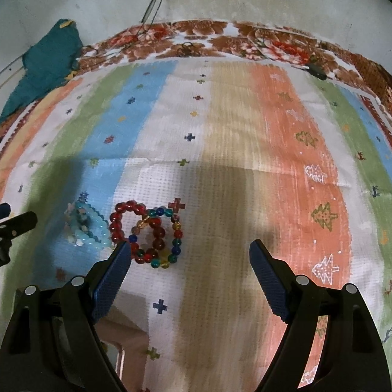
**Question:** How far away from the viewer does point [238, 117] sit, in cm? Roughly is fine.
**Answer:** 28 cm

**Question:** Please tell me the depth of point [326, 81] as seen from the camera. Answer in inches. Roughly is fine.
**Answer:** 15 in

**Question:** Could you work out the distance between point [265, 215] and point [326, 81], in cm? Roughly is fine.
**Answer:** 51 cm

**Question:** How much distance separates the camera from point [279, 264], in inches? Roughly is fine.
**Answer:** 3 in

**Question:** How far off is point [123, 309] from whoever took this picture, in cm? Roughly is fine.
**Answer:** 16 cm

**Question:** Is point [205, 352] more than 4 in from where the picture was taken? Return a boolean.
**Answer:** true

